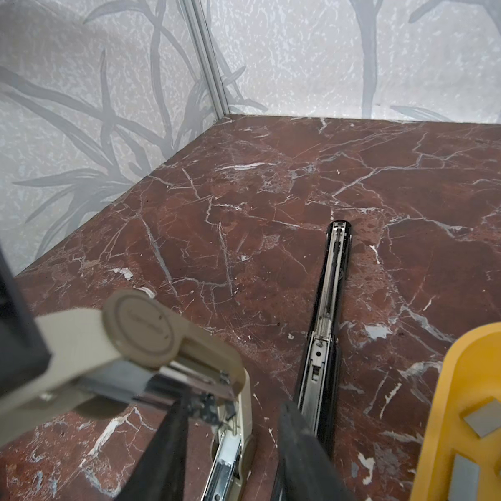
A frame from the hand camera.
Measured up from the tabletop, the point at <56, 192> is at 0.055 meters.
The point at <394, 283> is 0.000 meters above the tabletop.
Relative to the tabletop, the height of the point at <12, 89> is 0.226 meters.
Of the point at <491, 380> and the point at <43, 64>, the point at <491, 380> is lower.
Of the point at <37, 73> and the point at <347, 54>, the point at <347, 54> is lower.
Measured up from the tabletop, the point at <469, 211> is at 0.000 meters.
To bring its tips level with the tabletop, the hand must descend 0.160 meters.
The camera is 0.257 meters above the tabletop.
